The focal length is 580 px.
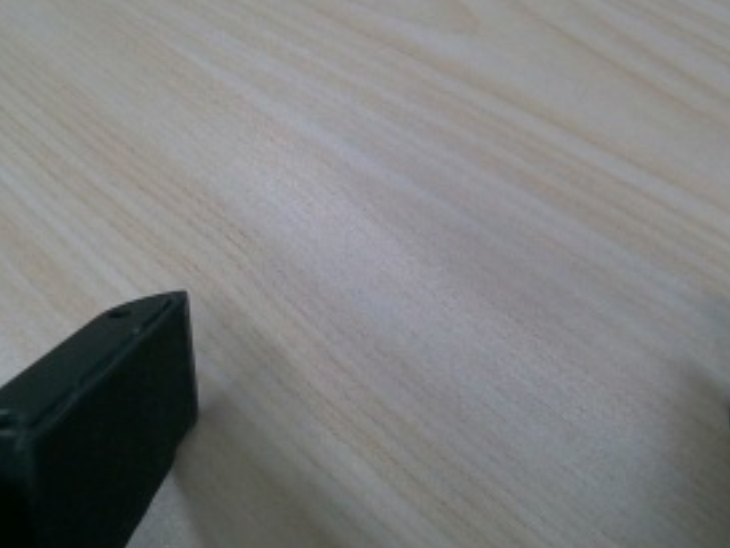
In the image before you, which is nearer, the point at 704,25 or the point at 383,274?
the point at 383,274

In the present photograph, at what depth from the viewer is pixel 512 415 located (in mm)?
96

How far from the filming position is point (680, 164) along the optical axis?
4.63 inches

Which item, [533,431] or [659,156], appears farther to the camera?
[659,156]

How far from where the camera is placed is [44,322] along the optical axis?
4.33 inches

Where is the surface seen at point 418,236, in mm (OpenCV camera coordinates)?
(11, -7, 113)

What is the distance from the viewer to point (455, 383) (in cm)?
9.9

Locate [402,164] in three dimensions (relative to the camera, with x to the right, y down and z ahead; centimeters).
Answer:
(0.8, -2.3, 12.2)

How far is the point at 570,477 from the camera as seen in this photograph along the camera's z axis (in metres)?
0.09

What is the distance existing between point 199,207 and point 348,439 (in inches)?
2.22

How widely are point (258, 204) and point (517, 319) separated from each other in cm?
5.6

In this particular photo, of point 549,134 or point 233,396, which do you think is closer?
point 233,396

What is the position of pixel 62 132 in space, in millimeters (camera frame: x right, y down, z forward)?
(-66, -31, 132)

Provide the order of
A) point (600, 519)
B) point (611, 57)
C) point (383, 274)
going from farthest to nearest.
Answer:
point (611, 57) > point (383, 274) > point (600, 519)

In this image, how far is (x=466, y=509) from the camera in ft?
0.29

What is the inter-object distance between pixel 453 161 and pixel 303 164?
0.03 meters

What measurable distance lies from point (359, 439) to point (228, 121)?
76 millimetres

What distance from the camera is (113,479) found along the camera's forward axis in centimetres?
6.3

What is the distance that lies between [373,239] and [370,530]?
5.2cm

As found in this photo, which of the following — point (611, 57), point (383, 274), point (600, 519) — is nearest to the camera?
point (600, 519)

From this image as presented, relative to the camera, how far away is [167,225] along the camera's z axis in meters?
0.12

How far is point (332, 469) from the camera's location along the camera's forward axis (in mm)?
94
